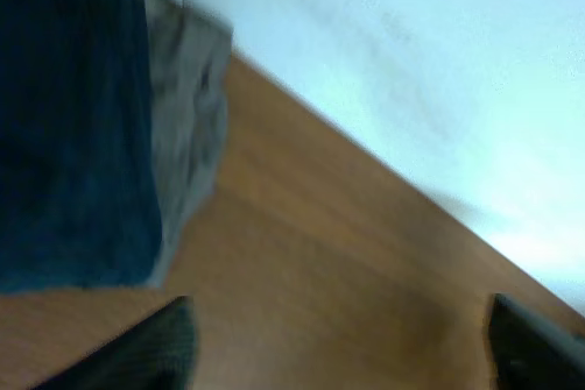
Query: Moving the grey cloth near <188, 36> the greatest distance sideways to touch a side border, which border, right or left, would it touch?
Result: right
Query: After a quarter turn to the right, which edge would the grey cloth near <188, 36> be closer to, the top or bottom?
Result: top
Query: Say the navy cloth near <67, 220> is blown leftward. Does it drift toward the middle or the edge of the image?
Result: the edge
